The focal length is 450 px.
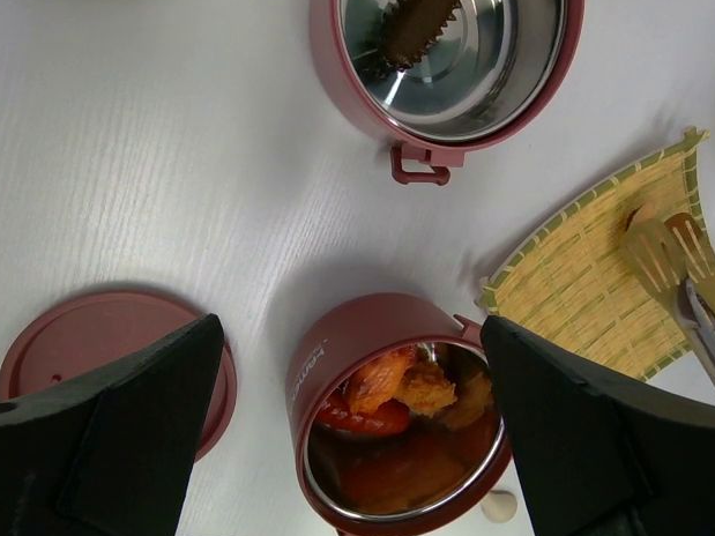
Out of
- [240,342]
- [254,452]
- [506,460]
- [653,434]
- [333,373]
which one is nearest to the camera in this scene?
[653,434]

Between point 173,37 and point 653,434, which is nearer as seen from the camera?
point 653,434

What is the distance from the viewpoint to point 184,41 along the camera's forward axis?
25.9 centimetres

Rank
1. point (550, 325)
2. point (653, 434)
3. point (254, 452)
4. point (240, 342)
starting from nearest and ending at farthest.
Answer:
point (653, 434)
point (240, 342)
point (254, 452)
point (550, 325)

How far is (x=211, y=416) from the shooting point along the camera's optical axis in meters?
0.329

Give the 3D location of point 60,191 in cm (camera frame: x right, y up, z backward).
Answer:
(-17.6, 4.5, -26.5)

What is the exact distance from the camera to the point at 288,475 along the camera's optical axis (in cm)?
36.7

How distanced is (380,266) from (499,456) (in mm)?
154

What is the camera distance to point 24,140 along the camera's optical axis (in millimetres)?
253

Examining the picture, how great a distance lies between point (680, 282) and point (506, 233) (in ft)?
0.466

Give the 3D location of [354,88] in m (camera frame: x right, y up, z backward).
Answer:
(-0.002, 0.092, -0.229)

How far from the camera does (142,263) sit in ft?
0.950

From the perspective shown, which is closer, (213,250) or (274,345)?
(213,250)

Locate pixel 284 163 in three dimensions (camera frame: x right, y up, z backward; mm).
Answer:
(-47, 68, -294)

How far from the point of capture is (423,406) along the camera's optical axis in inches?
13.25

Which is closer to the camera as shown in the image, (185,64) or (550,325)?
(185,64)

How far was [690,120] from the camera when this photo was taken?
0.366 metres

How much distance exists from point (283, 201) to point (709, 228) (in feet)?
1.270

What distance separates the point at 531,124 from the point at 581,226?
9.4 centimetres

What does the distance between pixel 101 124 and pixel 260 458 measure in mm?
262

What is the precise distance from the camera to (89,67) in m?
0.251

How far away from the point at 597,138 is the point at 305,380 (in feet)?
0.944

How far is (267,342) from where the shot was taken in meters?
0.328
